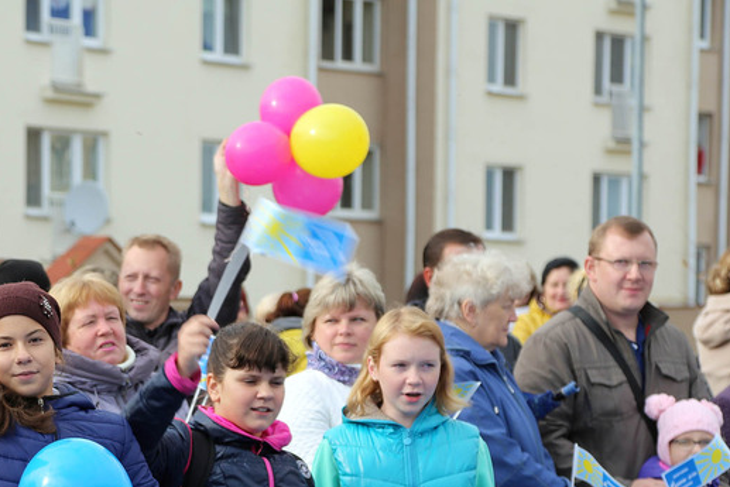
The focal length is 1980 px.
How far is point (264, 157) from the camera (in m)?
6.934
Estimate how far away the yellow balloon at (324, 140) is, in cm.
684.0
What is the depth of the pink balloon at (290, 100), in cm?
714.3
